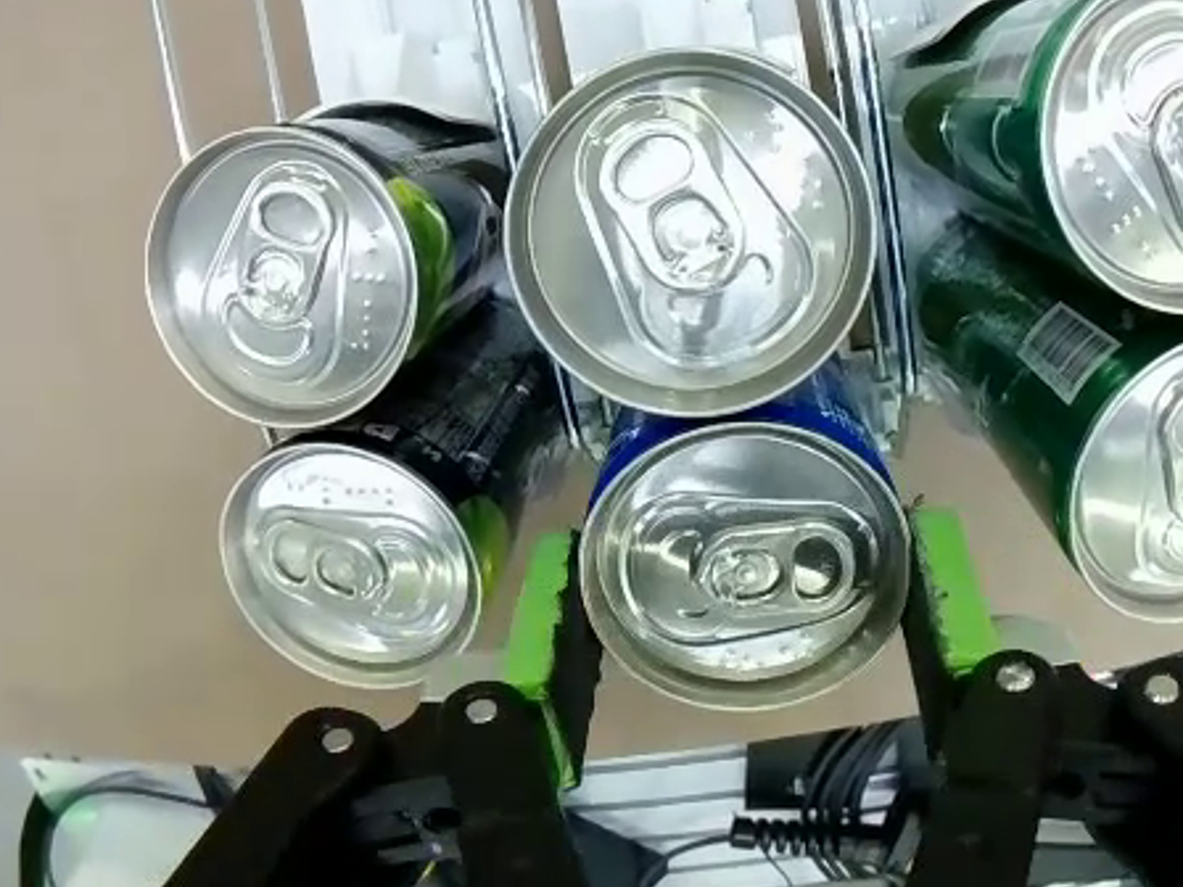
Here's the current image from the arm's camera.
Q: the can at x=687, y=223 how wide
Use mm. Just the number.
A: 51
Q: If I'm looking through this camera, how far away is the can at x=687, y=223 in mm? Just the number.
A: 129
